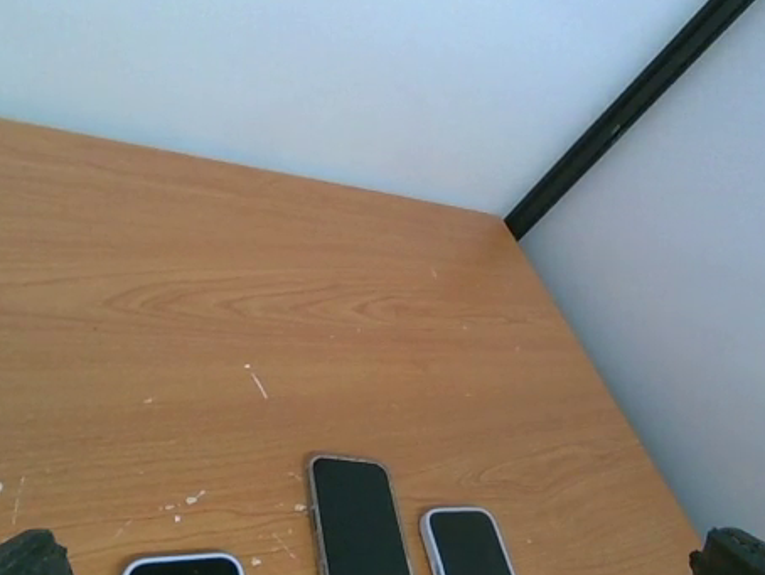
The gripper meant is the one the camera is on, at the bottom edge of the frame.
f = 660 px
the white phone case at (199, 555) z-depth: 41.0 cm
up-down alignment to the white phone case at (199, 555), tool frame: 22.8 cm down
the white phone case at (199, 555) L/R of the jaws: left
